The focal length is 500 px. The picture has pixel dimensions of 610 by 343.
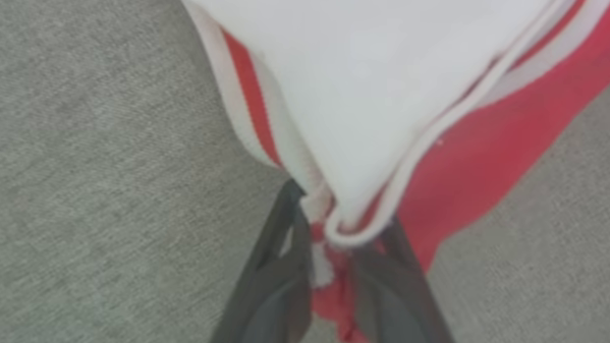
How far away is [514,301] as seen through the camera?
16.8 cm

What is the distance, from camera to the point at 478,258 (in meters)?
0.17

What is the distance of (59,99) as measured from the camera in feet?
0.50

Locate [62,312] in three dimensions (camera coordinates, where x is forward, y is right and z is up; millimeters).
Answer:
(153, -70, -41)

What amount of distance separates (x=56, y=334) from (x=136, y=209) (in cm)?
4.3

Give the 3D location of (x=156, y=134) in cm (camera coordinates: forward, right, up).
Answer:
(15.3, -4.4, 1.1)

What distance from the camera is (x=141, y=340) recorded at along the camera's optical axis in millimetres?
155

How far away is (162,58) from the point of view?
0.502 ft

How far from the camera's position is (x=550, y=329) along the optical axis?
0.560 ft

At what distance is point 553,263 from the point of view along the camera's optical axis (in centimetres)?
16.8

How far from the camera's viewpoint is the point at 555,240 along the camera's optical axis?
168 mm

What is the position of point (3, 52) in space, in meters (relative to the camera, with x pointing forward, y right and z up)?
(0.151, -0.088, 0.035)

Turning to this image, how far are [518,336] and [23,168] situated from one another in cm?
16.8

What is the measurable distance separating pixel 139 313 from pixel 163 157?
48 mm

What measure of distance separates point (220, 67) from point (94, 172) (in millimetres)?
50

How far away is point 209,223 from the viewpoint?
0.15 metres

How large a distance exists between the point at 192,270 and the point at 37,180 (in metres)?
0.05

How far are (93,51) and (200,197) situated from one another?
54 millimetres
